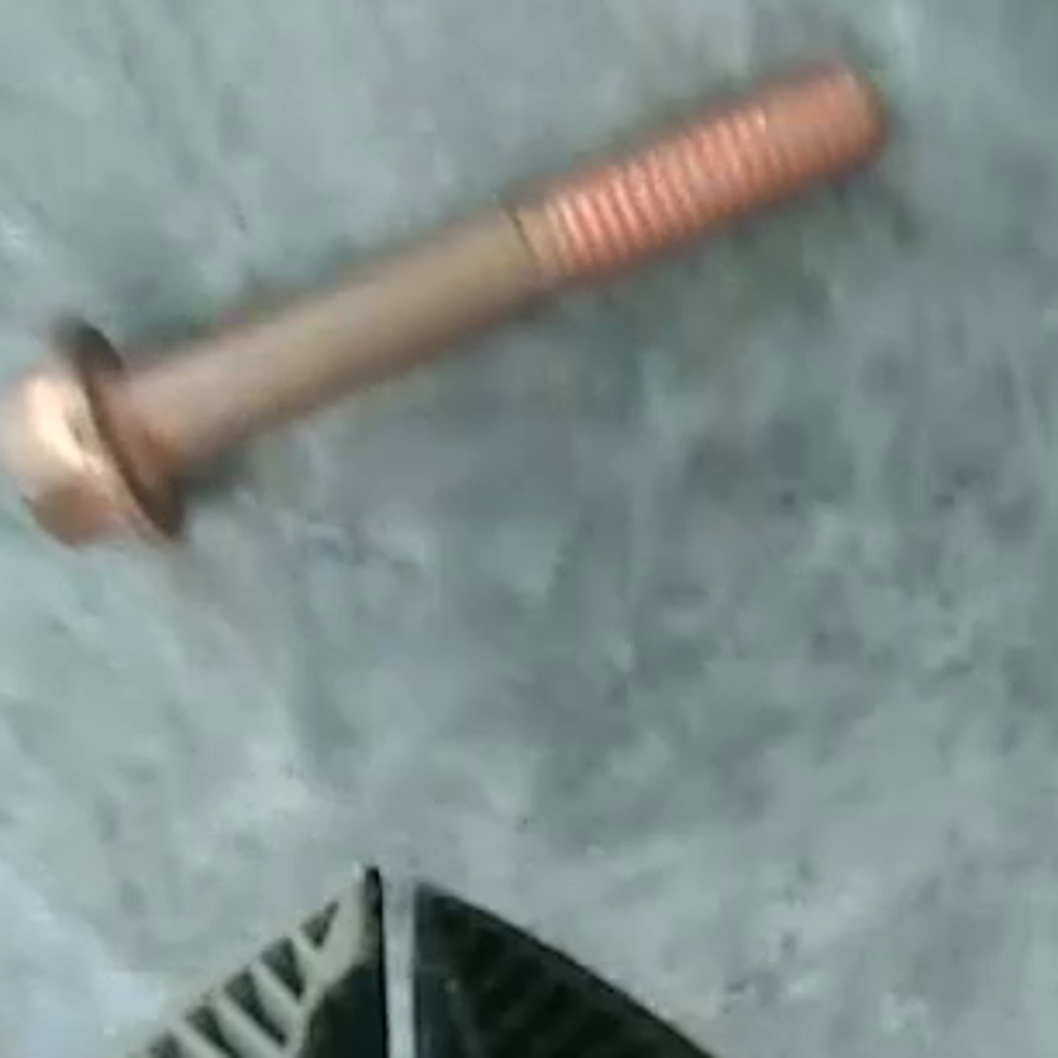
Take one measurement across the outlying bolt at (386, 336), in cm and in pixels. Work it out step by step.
Physical span ≈ 7.1 cm
Edges: (4, 467), (819, 188)
Span in pixels = √((819 - 4)² + (467 - 188)²) = 861 px
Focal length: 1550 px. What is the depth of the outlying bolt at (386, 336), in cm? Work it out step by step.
Distance = focal length · physical span / span in pixels = 1550 · 7.1 / 861 = 12.8 cm
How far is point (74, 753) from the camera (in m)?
0.144
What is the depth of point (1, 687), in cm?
14.2
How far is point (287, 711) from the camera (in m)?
0.142
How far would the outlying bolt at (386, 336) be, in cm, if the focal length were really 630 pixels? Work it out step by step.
Distance = focal length · physical span / span in pixels = 630 · 7.1 / 861 = 5.2 cm
